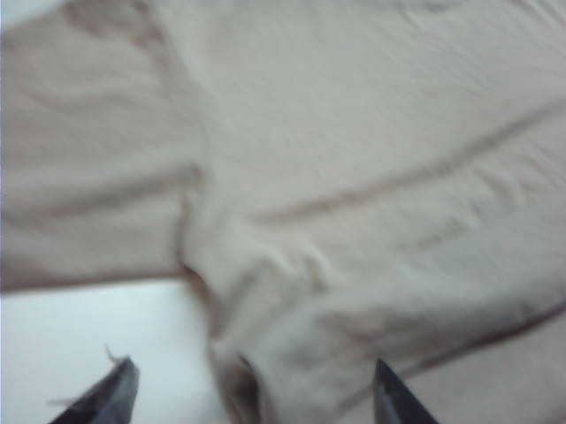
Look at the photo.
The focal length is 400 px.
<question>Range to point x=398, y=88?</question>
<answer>12.3 inches.</answer>
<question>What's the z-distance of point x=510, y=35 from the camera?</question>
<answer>15.1 inches.</answer>
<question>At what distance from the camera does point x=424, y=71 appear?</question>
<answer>13.1 inches.</answer>
